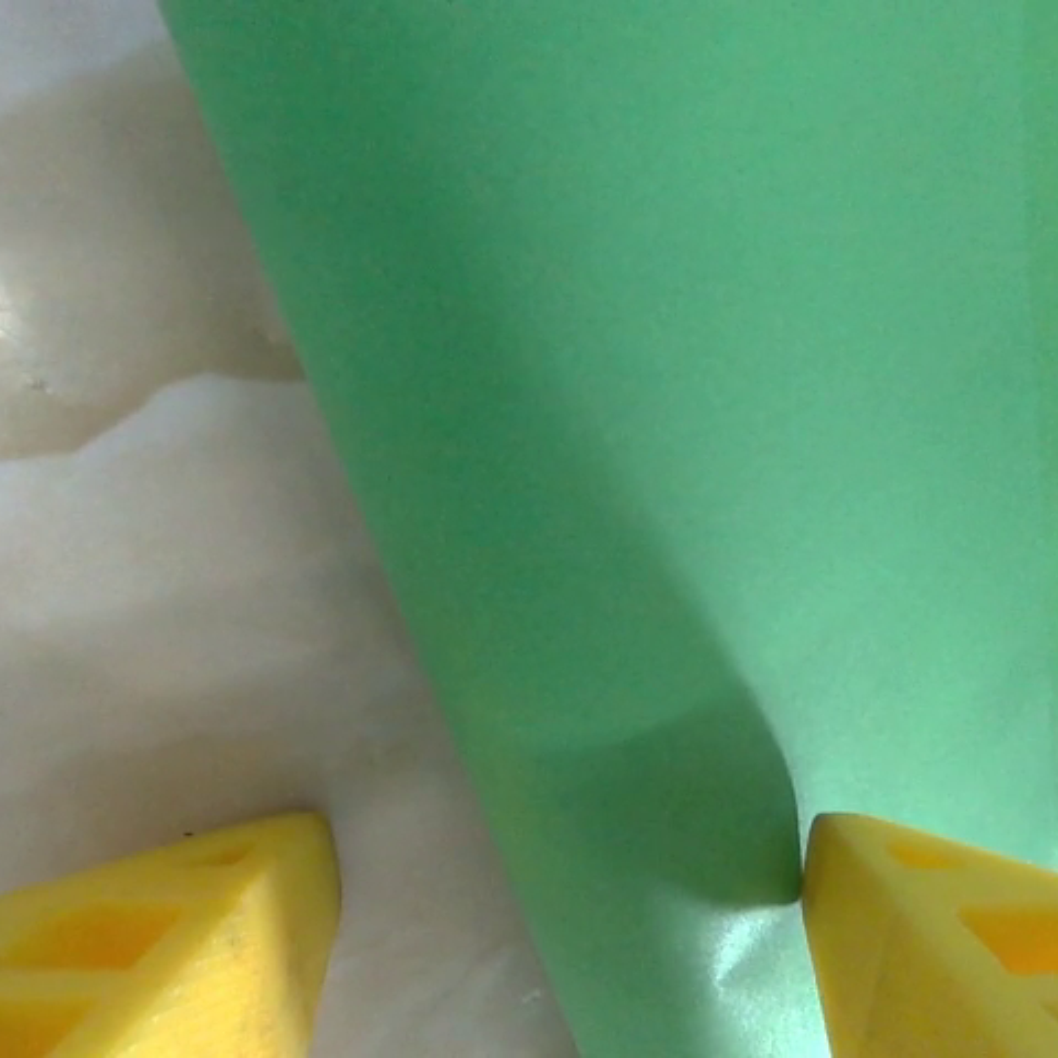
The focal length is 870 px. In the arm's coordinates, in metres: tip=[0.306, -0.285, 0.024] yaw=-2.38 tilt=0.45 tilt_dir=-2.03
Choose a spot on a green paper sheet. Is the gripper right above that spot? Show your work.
Green paper sheet: pixel (677, 298)
Going straight down, the gripper lands at: (550, 825)
Offset right in the picture ≈ 0.013 m
Offset up in the picture ≈ 0.058 m
Picture right, in the arm's axes = (cos(yaw), sin(yaw)) = (cos(-2.38), sin(-2.38)) = (-0.724, -0.690)
Picture up, in the arm's axes = (-sin(yaw), cos(yaw)) = (0.690, -0.724)
Move = offset right × picture right + offset up × picture up = 0.013 × (-0.724, -0.690) + 0.058 × (0.690, -0.724) = (0.031, -0.051) m
Target = tip + move = (0.306, -0.285) + (0.031, -0.051) = (0.337, -0.336) m
Length of the move = √(0.031² + (-0.051)²) = 0.060 m
Lined up (within 0.02 m)? 0.060 ≥ 0.02, so no
